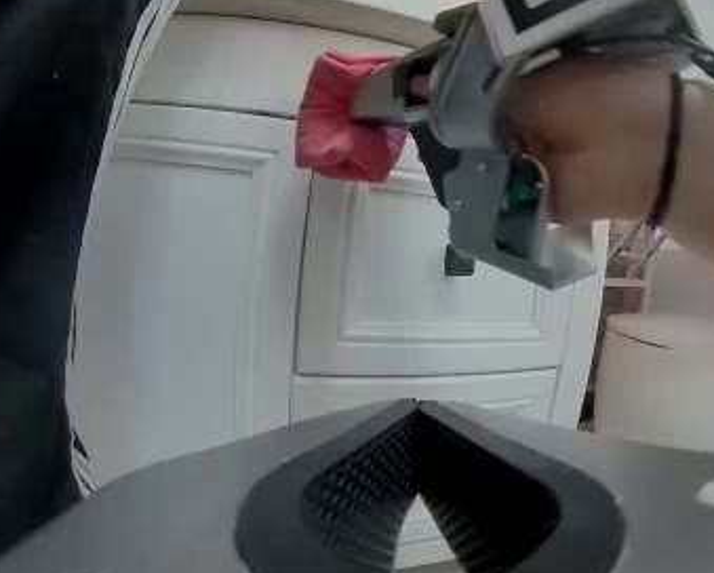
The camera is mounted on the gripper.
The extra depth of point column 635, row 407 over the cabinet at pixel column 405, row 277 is 22.8 centimetres.
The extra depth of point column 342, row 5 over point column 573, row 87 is 11.6 centimetres.
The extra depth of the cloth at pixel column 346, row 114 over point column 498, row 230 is 7.0 centimetres.
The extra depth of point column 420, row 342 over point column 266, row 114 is 5.0 centimetres.
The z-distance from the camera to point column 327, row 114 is 20.3 centimetres.
